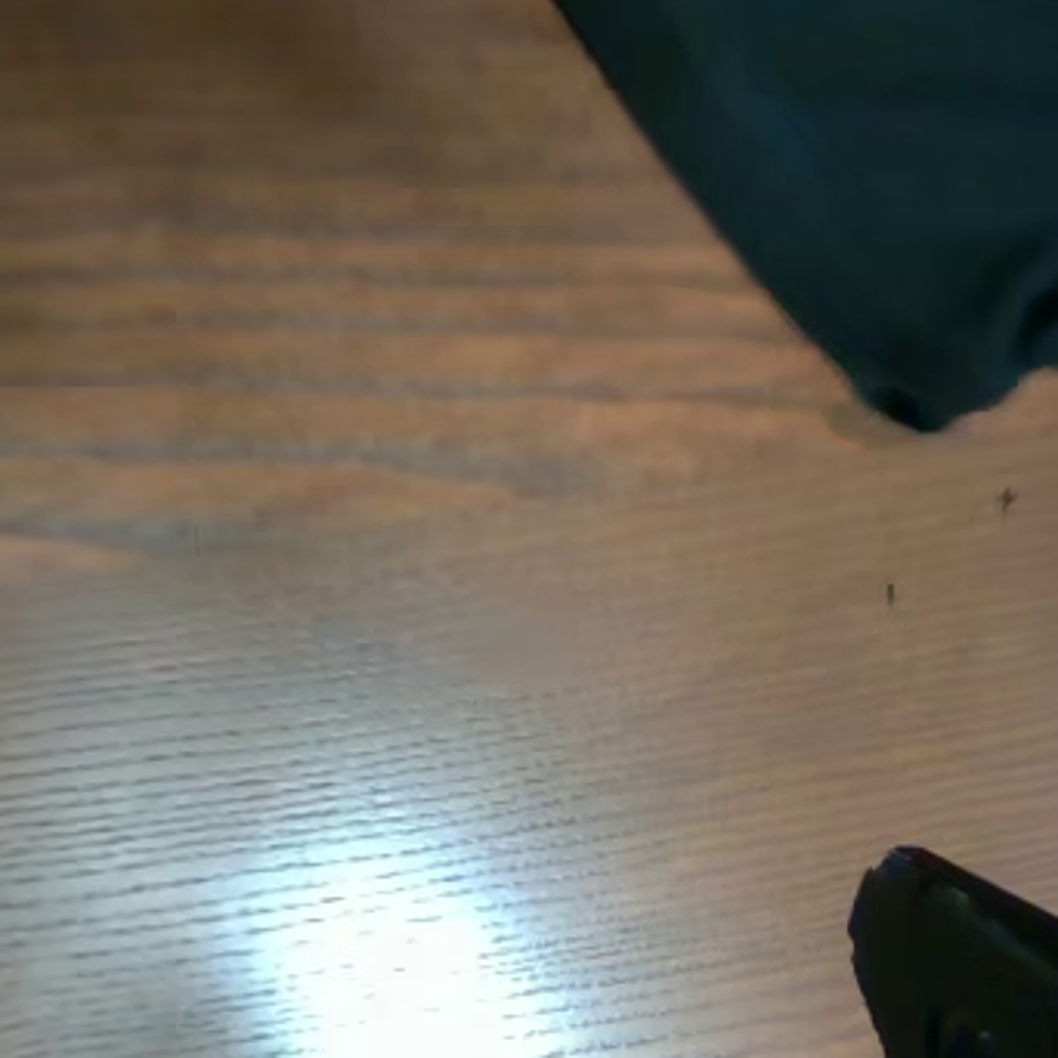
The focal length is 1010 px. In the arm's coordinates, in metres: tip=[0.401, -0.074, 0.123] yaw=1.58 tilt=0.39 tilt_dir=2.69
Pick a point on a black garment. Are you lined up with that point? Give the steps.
Black garment: at (1025, 177)
Going straight down, the gripper lands at: (271, 632)
Gap right in the image ≈ 0.184 m
Gap up in the image ≈ 0.108 m
Image right, in the arm's axes = (cos(yaw), sin(yaw)) = (cos(1.58), sin(1.58)) = (-0.009, 1.000)
Image up, in the arm's axes = (-sin(yaw), cos(yaw)) = (-1.000, -0.009)
Move = gap right × image right + gap up × image up = 0.184 × (-0.009, 1.000) + 0.108 × (-1.000, -0.009) = (-0.110, 0.183) m
Target = tip + move = (0.401, -0.074) + (-0.110, 0.183) = (0.291, 0.109) m
Distance to move = √((-0.110)² + 0.183²) = 0.214 m
Lined up (within 0.02 m)? 0.214 ≥ 0.02, so no
